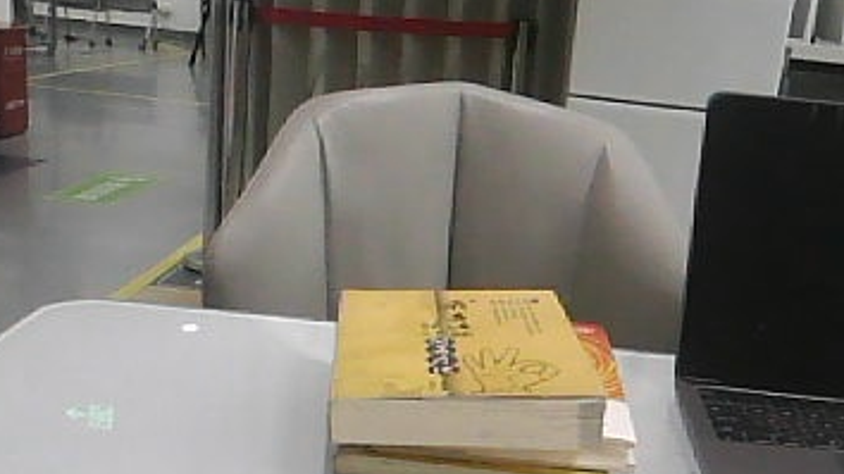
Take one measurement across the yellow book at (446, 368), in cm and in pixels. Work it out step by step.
Physical size ≈ 14.1 cm
Endpoints: (335, 367), (595, 371)
Size in the image = √((595 - 335)² + (371 - 367)²) = 260 px
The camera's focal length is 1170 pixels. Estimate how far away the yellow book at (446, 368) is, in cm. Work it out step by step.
Depth = focal length × physical size / size in the image = 1170 × 14.1 / 260 = 63.5 cm
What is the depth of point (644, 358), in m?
0.892
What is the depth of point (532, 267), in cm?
118.8
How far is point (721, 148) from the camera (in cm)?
79.9
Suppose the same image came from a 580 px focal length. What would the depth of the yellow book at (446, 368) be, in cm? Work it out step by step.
Depth = focal length × physical size / size in the image = 580 × 14.1 / 260 = 31.5 cm
